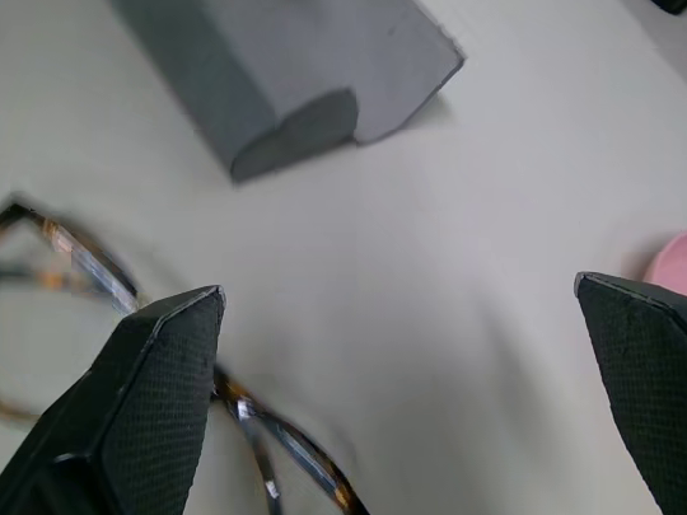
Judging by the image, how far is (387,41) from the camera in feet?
0.78

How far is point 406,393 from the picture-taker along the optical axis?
0.17 meters

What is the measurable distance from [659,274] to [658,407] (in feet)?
0.66

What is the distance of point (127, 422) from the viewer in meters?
0.06

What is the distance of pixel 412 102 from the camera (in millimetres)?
238

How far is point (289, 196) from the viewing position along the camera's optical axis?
190 millimetres

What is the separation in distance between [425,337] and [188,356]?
11.3 cm

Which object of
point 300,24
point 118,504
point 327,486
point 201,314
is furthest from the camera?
point 300,24

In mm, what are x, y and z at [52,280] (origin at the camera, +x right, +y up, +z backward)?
(-81, -6, -140)

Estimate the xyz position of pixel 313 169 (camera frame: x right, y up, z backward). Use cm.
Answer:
(-1.2, 3.5, -20.2)

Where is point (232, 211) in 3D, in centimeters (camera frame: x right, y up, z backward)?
(-3.9, 1.6, -17.7)

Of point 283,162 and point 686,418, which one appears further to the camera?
point 283,162

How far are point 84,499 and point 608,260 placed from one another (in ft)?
0.81

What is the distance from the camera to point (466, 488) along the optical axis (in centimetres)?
15.4

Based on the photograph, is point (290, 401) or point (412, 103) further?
point (412, 103)

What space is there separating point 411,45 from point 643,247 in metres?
0.16

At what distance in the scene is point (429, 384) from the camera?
17.0 centimetres

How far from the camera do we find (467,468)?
15.8 centimetres

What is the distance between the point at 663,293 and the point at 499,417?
105 mm

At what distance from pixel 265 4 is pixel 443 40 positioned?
0.09m

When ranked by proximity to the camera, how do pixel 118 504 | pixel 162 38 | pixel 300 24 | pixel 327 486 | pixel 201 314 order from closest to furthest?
pixel 118 504
pixel 201 314
pixel 327 486
pixel 162 38
pixel 300 24

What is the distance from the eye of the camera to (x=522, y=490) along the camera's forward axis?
159 millimetres

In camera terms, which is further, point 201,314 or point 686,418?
point 201,314
